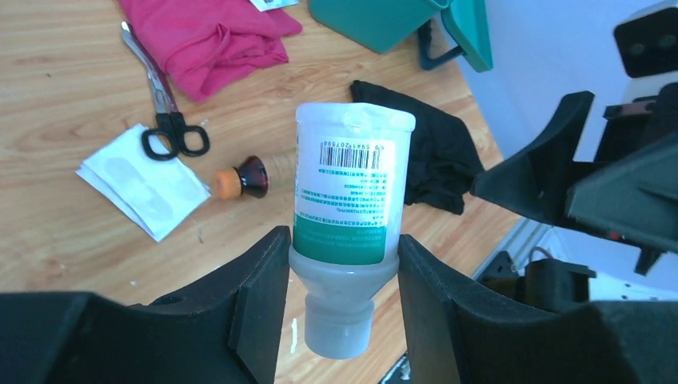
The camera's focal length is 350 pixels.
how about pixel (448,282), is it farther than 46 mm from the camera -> yes
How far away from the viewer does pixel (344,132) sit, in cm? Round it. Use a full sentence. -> The camera sees pixel (344,132) at a depth of 11 cm.
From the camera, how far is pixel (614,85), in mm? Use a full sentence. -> The camera sees pixel (614,85) at a depth of 570 mm.
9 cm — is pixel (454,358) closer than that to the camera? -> yes
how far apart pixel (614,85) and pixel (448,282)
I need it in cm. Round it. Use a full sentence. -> Taking depth into account, pixel (614,85) and pixel (448,282) are 67 cm apart.
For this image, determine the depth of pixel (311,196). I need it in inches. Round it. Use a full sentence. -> Along the camera's viewing axis, pixel (311,196) is 5 in out.
